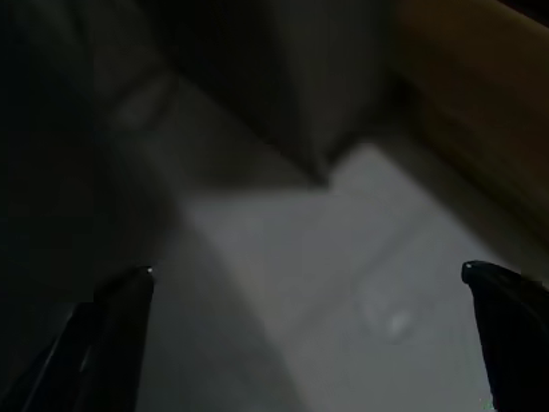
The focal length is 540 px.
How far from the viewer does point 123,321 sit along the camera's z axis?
0.093m

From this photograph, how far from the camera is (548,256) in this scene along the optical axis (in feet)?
2.605

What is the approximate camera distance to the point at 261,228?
848 millimetres

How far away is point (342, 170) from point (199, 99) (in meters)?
0.310

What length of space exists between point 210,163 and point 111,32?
0.857ft

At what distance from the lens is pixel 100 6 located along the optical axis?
808mm

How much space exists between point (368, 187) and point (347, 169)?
1.76 inches

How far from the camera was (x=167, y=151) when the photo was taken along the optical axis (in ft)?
3.117

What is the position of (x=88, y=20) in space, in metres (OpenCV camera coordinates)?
(-0.282, -0.281, 0.806)

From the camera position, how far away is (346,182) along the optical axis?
0.860m

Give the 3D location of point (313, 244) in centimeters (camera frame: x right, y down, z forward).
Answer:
(5.9, 5.7, 82.7)

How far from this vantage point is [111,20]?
82.2 centimetres

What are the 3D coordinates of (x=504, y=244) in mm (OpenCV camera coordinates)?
(337, 55, 801)

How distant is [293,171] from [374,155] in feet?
0.436

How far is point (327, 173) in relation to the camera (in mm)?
873

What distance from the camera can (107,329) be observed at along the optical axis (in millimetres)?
85
